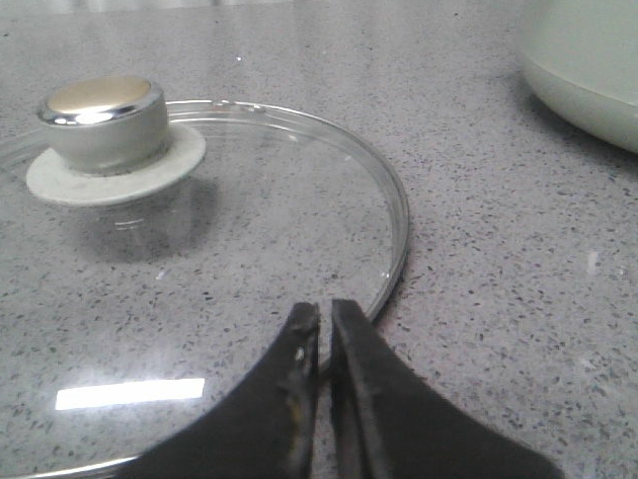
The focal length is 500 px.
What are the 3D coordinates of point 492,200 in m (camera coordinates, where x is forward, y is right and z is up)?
(0.237, 0.083, 0.019)

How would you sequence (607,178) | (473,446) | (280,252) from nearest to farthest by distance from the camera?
(473,446) < (280,252) < (607,178)

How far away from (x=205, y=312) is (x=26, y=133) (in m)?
0.222

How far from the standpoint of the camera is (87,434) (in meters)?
0.151

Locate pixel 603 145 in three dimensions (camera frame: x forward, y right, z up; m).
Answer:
(0.273, 0.155, 0.052)

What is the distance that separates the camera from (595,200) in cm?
23.2

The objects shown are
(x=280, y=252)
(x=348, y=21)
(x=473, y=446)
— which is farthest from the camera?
(x=348, y=21)

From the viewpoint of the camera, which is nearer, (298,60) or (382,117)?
(382,117)

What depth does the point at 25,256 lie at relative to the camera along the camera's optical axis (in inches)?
8.70

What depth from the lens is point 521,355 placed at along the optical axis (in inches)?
6.50

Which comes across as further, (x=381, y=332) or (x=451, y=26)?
(x=451, y=26)

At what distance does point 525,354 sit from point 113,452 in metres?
0.129

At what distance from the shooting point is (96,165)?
7.41 inches

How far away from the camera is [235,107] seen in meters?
0.342

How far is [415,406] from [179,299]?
0.463ft

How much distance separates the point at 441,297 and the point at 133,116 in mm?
132

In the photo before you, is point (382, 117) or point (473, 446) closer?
point (473, 446)

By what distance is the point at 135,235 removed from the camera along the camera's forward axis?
22.9 centimetres

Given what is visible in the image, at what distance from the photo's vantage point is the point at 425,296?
0.189 metres

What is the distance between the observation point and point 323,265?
0.673 feet

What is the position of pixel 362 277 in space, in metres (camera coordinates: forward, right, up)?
(0.198, 0.017, -0.015)

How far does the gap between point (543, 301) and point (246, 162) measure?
0.169 m

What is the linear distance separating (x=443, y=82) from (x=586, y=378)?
0.258m
